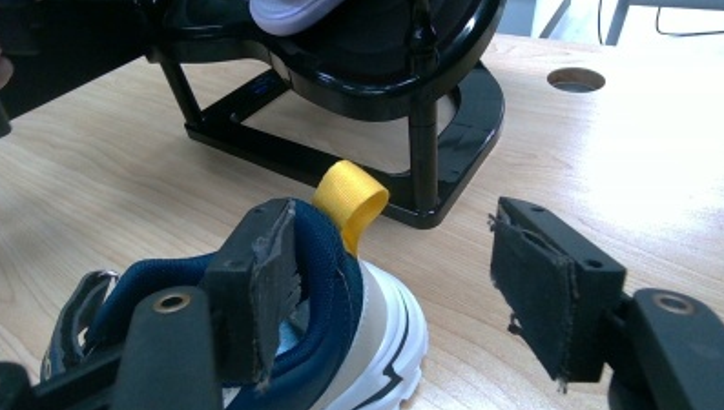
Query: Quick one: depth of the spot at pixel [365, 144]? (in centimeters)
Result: Close to 33.9 cm.
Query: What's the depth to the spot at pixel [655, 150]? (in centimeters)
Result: Roughly 28.8 cm from the viewpoint.
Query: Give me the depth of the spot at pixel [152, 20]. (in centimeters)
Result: 30.7 cm or so.
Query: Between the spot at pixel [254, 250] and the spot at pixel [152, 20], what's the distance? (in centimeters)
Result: My estimate is 31.2 cm.
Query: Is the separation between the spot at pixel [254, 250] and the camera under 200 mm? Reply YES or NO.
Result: YES.
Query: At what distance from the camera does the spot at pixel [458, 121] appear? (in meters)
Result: I'd say 0.324 m.
